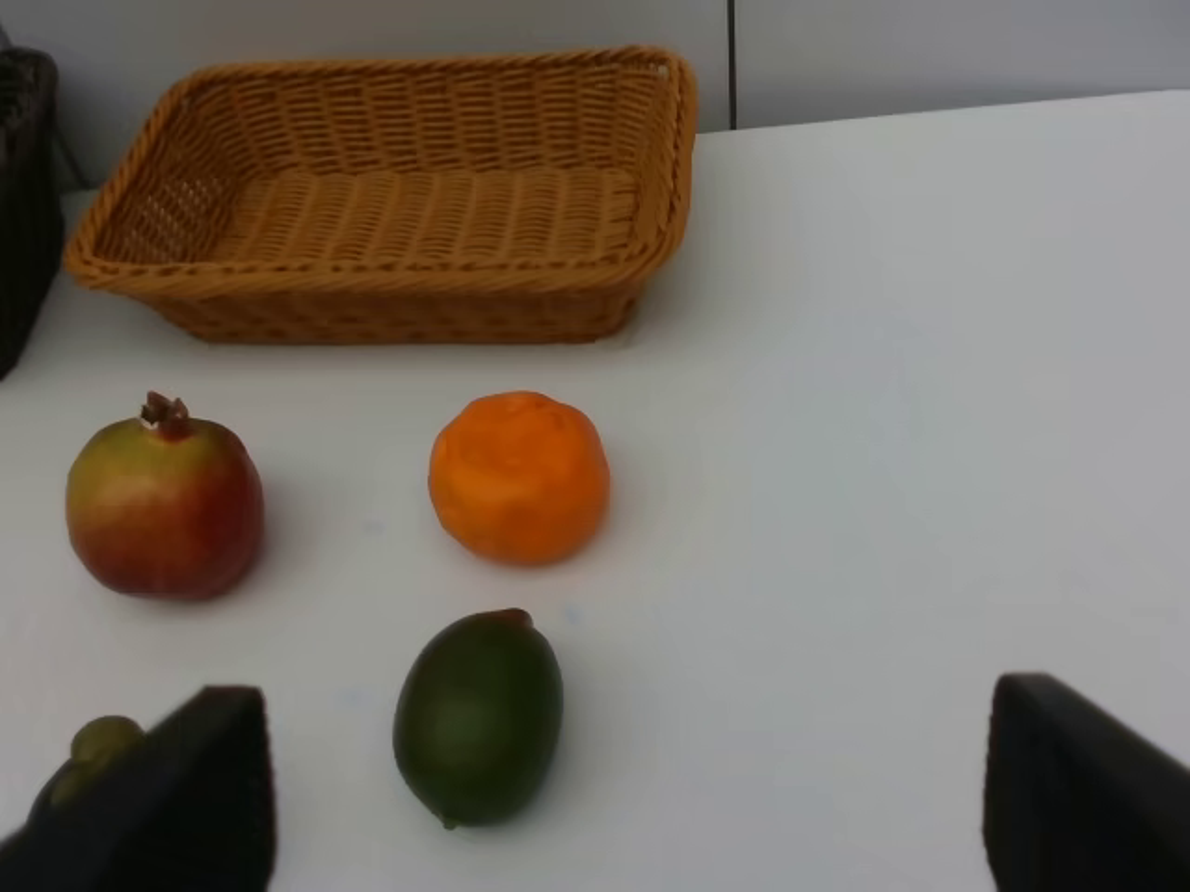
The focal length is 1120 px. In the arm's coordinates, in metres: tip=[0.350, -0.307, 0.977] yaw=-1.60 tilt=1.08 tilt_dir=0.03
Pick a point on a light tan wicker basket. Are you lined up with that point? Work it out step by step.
Light tan wicker basket: at (391, 307)
Going straight down, the gripper lands: below the image
Gap right in the image ≈ -0.126 m
Gap up in the image ≈ 0.337 m
Image right, in the arm's axes = (cos(yaw), sin(yaw)) = (cos(-1.60), sin(-1.60)) = (-0.029, -1.000)
Image up, in the arm's axes = (-sin(yaw), cos(yaw)) = (1.000, -0.029)
Move = gap right * image right + gap up * image up = -0.126 * (-0.029, -1.000) + 0.337 * (1.000, -0.029) = (0.341, 0.116) m
Goal = tip + move = (0.350, -0.307) + (0.341, 0.116) = (0.691, -0.191) m
Length of the move = sqrt(0.341^2 + 0.116^2) = 0.360 m
Lined up (within 0.02 m)? 0.360 >= 0.02, so no
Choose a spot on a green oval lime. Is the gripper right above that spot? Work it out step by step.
Green oval lime: at (480, 718)
Going straight down, the gripper lands: below the image
Gap right in the image ≈ -0.064 m
Gap up in the image ≈ 0.111 m
Image right, in the arm's axes = (cos(yaw), sin(yaw)) = (cos(-1.60), sin(-1.60)) = (-0.029, -1.000)
Image up, in the arm's axes = (-sin(yaw), cos(yaw)) = (1.000, -0.029)
Move = gap right * image right + gap up * image up = -0.064 * (-0.029, -1.000) + 0.111 * (1.000, -0.029) = (0.113, 0.061) m
Goal = tip + move = (0.350, -0.307) + (0.113, 0.061) = (0.463, -0.246) m
Length of the move = sqrt(0.113^2 + 0.061^2) = 0.128 m
Lined up (within 0.02 m)? 0.128 >= 0.02, so no
